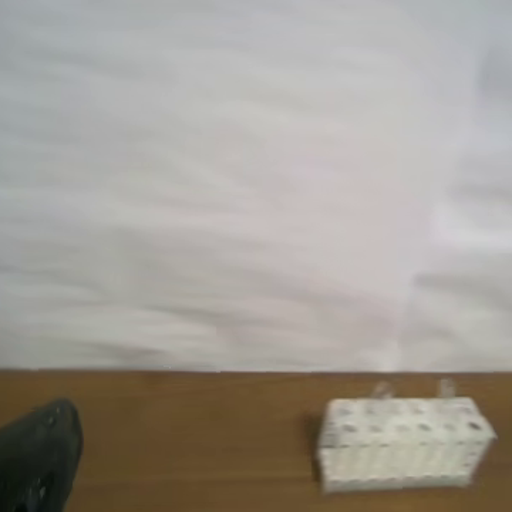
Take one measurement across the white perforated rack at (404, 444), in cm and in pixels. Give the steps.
Physical size ≈ 19.9 cm
Edges: (318, 442), (495, 433)
Size in the image = sqrt((495 - 318)^2 + (442 - 433)^2) = 177 px
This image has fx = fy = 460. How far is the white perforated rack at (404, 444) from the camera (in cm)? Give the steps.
Depth = focal length * physical size / size in the image = 460 * 19.9 / 177 = 51.7 cm
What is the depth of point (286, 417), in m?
0.604
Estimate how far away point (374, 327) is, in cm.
65.6
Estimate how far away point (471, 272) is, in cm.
63.5
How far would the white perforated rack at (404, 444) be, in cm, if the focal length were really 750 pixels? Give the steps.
Depth = focal length * physical size / size in the image = 750 * 19.9 / 177 = 84.3 cm
